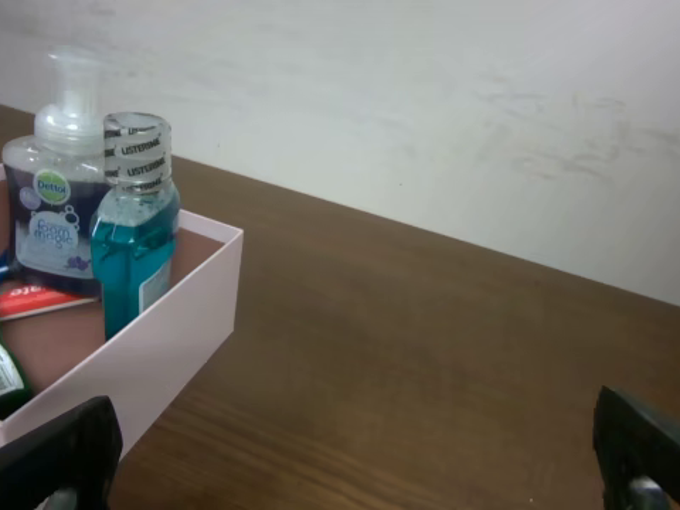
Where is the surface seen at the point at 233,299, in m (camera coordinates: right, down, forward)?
(-0.081, 0.034, 0.349)

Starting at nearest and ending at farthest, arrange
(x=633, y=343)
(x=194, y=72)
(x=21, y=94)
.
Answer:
1. (x=633, y=343)
2. (x=194, y=72)
3. (x=21, y=94)

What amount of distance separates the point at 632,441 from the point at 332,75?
56.4cm

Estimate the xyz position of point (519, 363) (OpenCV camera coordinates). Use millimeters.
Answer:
(161, 97, 412)

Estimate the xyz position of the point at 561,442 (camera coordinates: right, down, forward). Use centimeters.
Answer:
(16.4, 13.9, 33.8)

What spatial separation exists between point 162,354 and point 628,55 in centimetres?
54.1

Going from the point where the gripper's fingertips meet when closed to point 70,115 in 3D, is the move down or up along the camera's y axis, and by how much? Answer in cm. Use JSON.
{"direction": "up", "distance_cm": 12.3}

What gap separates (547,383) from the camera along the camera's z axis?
39.5 centimetres

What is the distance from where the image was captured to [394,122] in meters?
0.581

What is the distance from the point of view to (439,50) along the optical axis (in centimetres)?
53.3

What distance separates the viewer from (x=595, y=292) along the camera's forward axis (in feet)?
1.860

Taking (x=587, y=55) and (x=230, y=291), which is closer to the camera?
(x=230, y=291)

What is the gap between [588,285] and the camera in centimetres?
57.8

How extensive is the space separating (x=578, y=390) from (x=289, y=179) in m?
0.440

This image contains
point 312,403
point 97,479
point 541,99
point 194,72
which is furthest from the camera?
point 194,72

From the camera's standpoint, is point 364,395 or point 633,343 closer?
point 364,395

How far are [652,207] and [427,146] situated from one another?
10.91 inches

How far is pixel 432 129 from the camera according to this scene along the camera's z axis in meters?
0.573

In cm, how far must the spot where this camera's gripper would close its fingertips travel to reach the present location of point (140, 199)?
18.2

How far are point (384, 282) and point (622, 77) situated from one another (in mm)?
344

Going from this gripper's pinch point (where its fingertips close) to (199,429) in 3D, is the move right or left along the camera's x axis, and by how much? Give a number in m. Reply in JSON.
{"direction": "left", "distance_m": 0.088}

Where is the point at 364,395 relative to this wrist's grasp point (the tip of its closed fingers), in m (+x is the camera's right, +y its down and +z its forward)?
(0.019, 0.069, 0.244)

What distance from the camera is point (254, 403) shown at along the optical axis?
1.030 feet

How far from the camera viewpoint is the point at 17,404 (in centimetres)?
25.9

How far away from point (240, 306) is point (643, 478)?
0.352 metres

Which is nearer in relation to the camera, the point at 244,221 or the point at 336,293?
the point at 336,293

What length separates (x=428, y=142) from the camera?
58.0 centimetres
